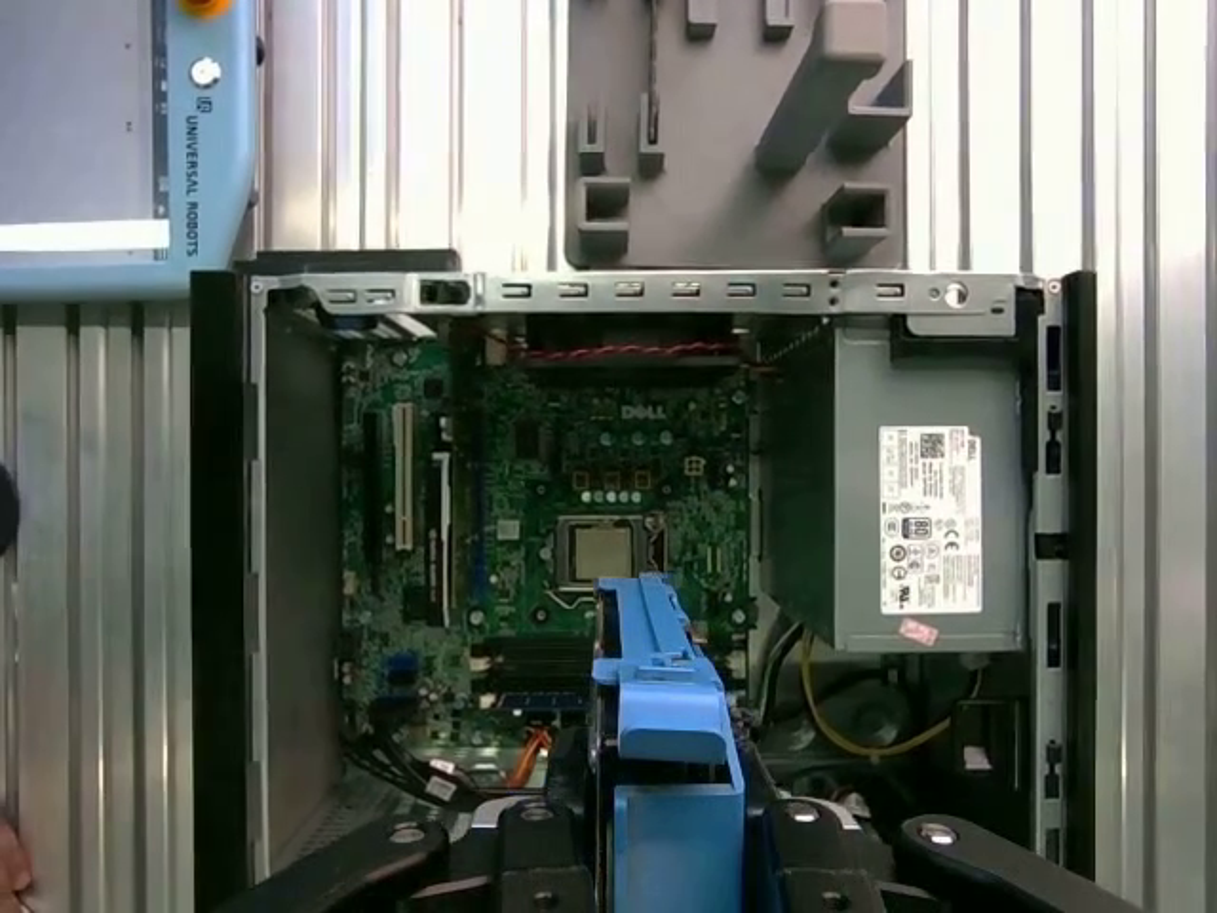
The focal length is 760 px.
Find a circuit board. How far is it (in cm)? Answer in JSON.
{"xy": [533, 459], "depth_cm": 45.0}
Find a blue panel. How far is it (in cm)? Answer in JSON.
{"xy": [210, 172], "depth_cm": 42.0}
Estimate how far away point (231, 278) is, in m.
0.293
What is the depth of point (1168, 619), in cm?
46.9
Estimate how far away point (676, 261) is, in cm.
46.1
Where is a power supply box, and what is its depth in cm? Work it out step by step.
Pixel: (837, 474)
Edges: (898, 320), (898, 651)
Apparent size = 651 − 320 = 331 px
True size ≈ 13.6 cm
Depth = focal length × true size / apparent size = 760 × 13.6 / 331 = 31.2 cm
